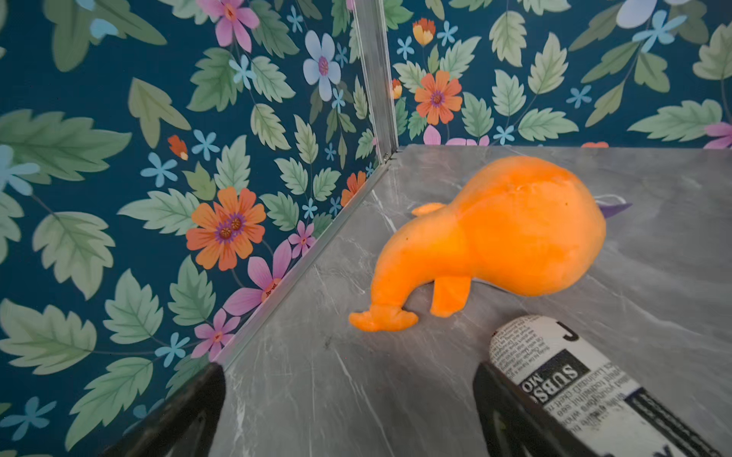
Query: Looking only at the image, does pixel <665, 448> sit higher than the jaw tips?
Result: no
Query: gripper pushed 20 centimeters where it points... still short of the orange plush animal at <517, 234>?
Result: no
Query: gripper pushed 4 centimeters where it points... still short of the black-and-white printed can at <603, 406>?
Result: no
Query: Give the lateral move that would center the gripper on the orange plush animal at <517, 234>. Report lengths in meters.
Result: 0.126 meters to the right
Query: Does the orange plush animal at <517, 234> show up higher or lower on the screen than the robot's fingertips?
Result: higher
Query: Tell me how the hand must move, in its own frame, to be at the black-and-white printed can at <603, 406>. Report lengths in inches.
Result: 5.5 inches to the right / 2.4 inches down / 0.9 inches forward
